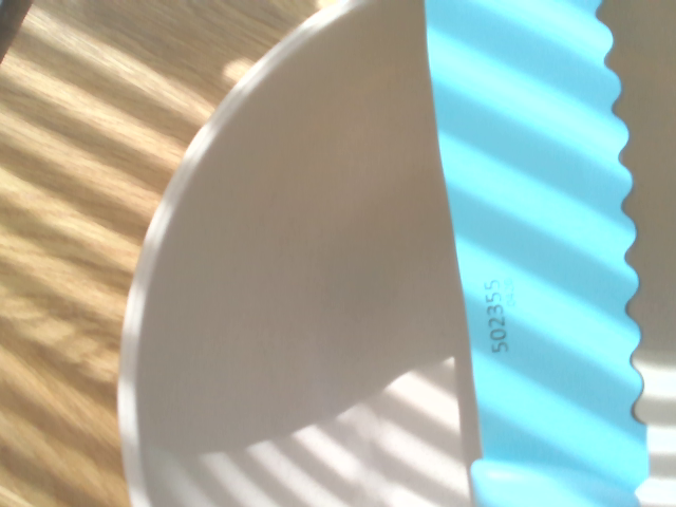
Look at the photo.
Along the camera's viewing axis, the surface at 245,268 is 18.7 cm out.
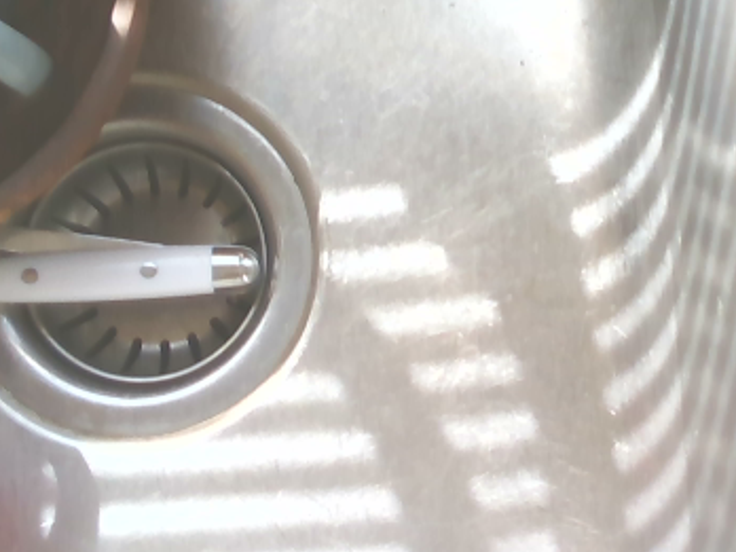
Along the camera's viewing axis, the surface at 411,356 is 41.5 cm out.
